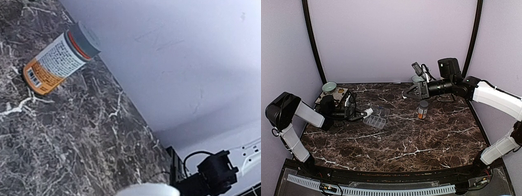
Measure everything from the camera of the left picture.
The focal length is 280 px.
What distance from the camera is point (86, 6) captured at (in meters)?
0.793

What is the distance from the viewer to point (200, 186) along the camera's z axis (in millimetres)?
619

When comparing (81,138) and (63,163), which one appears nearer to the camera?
(63,163)

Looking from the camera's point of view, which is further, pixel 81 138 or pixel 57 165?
pixel 81 138

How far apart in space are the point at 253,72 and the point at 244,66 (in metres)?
0.034

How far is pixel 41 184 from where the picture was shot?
286mm

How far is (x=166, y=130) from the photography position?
2.800 ft

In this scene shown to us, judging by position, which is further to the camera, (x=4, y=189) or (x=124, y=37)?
(x=124, y=37)

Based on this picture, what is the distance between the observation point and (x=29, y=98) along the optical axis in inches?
14.20

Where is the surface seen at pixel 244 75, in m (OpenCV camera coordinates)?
(0.328, -0.072, 0.776)

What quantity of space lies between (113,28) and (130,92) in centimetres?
19.5

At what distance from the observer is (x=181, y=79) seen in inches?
31.80

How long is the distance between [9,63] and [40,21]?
20.4cm

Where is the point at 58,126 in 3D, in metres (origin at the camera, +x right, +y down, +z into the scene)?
(-0.101, 0.038, 0.384)

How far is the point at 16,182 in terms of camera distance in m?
0.256

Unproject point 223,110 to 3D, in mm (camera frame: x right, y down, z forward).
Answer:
(277, 34, 812)

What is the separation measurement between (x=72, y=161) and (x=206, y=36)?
1.833 feet

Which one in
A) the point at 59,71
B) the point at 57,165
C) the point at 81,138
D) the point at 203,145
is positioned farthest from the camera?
the point at 203,145

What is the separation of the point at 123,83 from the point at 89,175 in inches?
18.82

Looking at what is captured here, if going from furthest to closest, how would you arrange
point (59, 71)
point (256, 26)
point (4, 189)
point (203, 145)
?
point (203, 145)
point (256, 26)
point (59, 71)
point (4, 189)

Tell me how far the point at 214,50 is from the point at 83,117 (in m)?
0.469

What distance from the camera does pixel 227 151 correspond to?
0.609 m

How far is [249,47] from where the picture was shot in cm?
75.4
